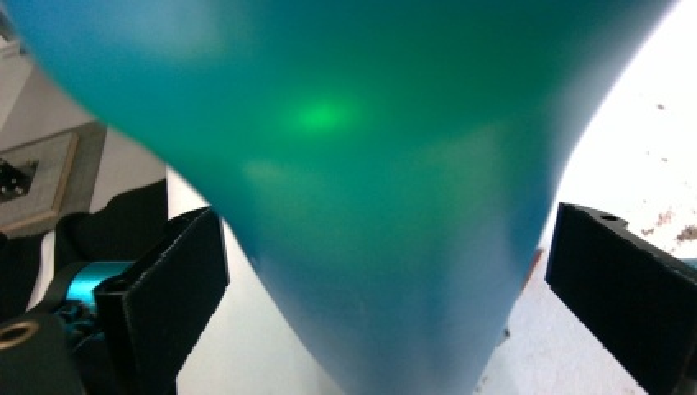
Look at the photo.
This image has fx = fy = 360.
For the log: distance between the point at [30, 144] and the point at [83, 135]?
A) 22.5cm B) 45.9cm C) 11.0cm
A) 22.5cm
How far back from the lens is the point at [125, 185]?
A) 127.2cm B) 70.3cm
A) 127.2cm
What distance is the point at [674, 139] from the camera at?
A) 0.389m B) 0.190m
B) 0.190m
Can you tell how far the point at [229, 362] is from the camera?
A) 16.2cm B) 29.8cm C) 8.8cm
A) 16.2cm
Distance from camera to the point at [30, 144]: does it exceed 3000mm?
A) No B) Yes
A) No
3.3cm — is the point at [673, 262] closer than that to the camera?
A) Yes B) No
B) No
